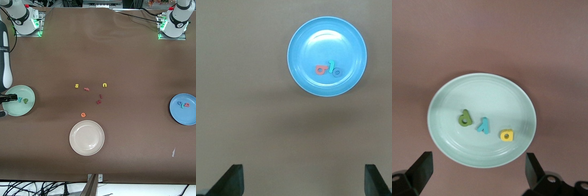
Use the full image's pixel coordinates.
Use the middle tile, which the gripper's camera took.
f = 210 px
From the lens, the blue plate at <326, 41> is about twenty inches away.
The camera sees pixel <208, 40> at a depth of twenty-two inches.
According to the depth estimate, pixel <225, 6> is twenty-one inches from the camera.
